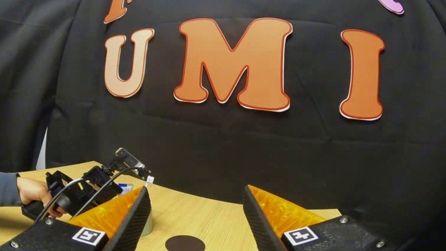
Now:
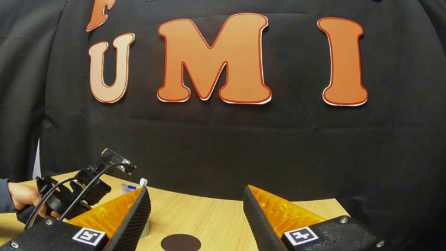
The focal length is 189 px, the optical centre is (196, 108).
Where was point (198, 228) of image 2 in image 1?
[203, 230]
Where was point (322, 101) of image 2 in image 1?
[338, 113]
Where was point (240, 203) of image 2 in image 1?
[242, 205]
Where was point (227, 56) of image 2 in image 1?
[249, 61]
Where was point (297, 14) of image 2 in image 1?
[321, 23]
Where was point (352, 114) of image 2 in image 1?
[365, 128]
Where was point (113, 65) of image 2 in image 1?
[130, 59]
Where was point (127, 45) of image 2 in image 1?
[145, 40]
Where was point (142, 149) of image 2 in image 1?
[153, 147]
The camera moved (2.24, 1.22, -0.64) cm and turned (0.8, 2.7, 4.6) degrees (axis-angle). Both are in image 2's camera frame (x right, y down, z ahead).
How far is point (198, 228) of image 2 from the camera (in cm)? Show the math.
Same point in image 1: (203, 230)
Lens distortion: too large to triangulate
Depth ≈ 38.4 cm
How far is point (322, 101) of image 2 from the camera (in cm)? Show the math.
Same point in image 1: (338, 113)
Lens distortion: too large to triangulate
Depth ≈ 42.0 cm
